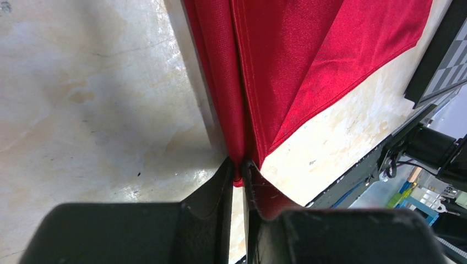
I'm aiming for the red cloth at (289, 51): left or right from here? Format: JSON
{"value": "right"}
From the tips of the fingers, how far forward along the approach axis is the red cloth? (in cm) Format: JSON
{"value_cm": 3.9}
